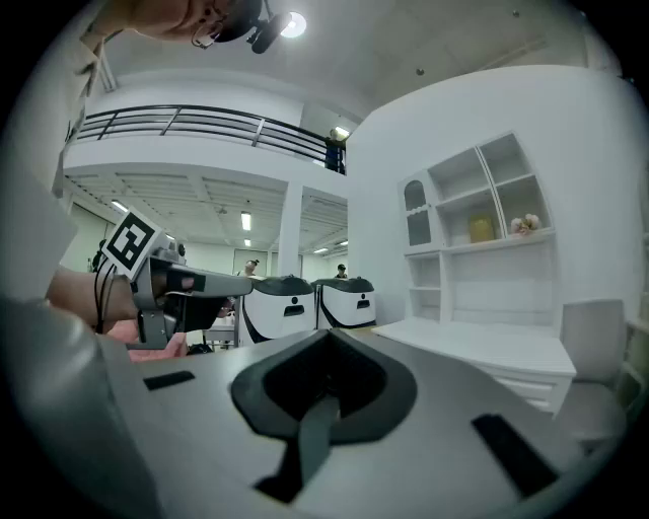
the spot at (395, 243) z distance from camera: 4.8 ft
the spot at (302, 243) vs the spot at (450, 354) nearer: The spot at (450, 354)
far object the spot at (298, 243) vs the spot at (255, 220): The spot at (255, 220)
